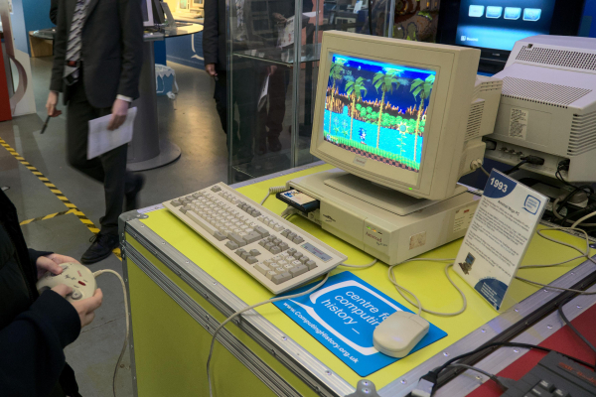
3D distance between the beige keyboard at <255, 237> and the black trousers at <98, 165> (centimeters) ... 172
front-most of the beige keyboard, the black trousers at <98, 165> ... beige keyboard
